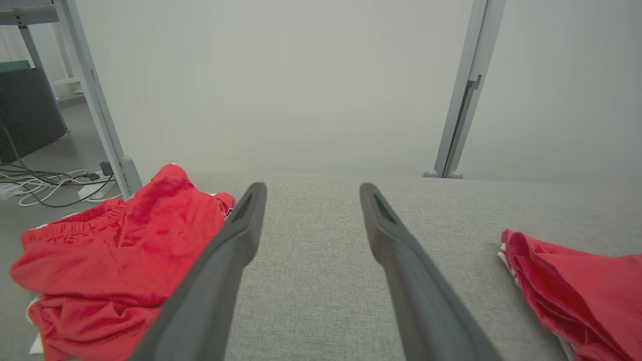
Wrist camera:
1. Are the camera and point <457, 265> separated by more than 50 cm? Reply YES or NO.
NO
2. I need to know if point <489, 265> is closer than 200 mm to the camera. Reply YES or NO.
NO
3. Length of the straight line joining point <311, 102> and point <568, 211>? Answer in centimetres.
56 cm
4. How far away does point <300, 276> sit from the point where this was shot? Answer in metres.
0.23 m
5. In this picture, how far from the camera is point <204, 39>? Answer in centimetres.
62 cm
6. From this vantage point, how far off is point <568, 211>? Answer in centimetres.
32 cm
